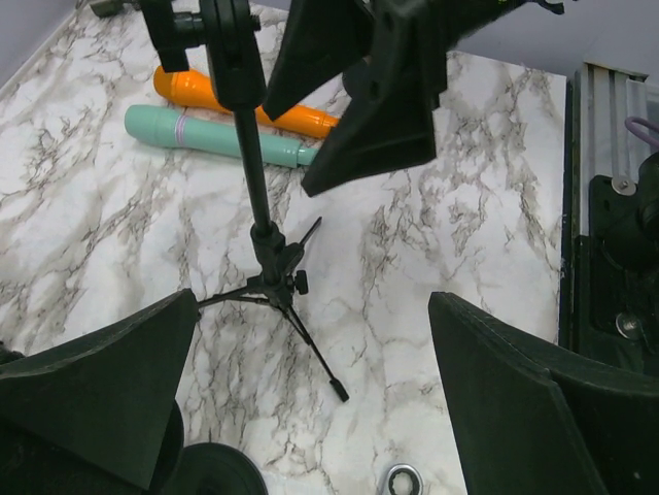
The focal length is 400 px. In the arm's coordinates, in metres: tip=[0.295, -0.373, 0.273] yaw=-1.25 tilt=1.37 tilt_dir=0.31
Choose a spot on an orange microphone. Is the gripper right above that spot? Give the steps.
Orange microphone: at (188, 88)
Where the gripper would land: (313, 402)
Error right in the picture ≈ -0.155 m
Error up in the picture ≈ 0.345 m
Picture right, in the arm's axes = (cos(yaw), sin(yaw)) = (cos(-1.25), sin(-1.25)) = (0.315, -0.949)
Picture up, in the arm's axes = (-sin(yaw), cos(yaw)) = (0.949, 0.315)
Move = error right × picture right + error up × picture up = -0.155 × (0.315, -0.949) + 0.345 × (0.949, 0.315) = (0.279, 0.256) m
New position = tip + move = (0.295, -0.373) + (0.279, 0.256) = (0.574, -0.117) m
Length of the move = √(0.279² + 0.256²) = 0.379 m
Lined up (within 0.02 m)? 0.379 ≥ 0.02, so no
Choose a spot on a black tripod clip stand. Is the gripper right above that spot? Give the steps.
Black tripod clip stand: at (224, 25)
Where the gripper would land: (313, 402)
Error right in the picture ≈ -0.032 m
Error up in the picture ≈ 0.077 m
Picture right, in the arm's axes = (cos(yaw), sin(yaw)) = (cos(-1.25), sin(-1.25)) = (0.315, -0.949)
Picture up, in the arm's axes = (-sin(yaw), cos(yaw)) = (0.949, 0.315)
Move = error right × picture right + error up × picture up = -0.032 × (0.315, -0.949) + 0.077 × (0.949, 0.315) = (0.063, 0.055) m
New position = tip + move = (0.295, -0.373) + (0.063, 0.055) = (0.358, -0.318) m
Length of the move = √(0.063² + 0.055²) = 0.084 m
Lined up (within 0.02 m)? 0.084 ≥ 0.02, so no
